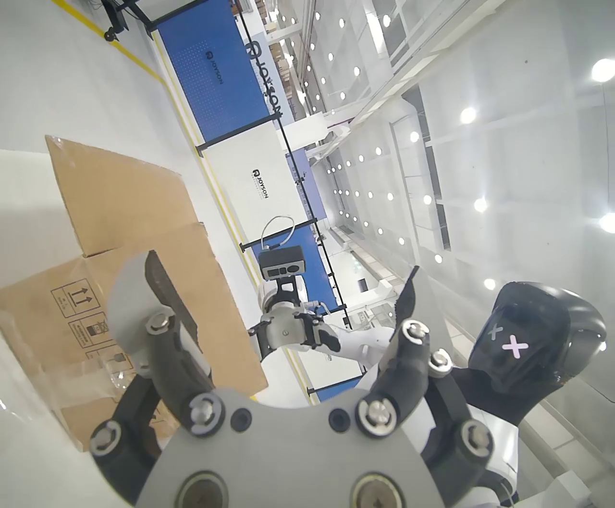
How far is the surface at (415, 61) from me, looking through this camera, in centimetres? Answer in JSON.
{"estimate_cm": 372.7}
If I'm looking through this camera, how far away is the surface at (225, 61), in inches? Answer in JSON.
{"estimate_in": 100.2}
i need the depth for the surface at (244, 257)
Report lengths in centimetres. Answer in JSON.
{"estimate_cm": 341.5}
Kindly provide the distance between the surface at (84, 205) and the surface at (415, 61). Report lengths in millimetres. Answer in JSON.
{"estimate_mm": 5354}
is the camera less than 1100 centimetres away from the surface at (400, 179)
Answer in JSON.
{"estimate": true}
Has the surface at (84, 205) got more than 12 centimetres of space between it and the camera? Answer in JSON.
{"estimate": true}
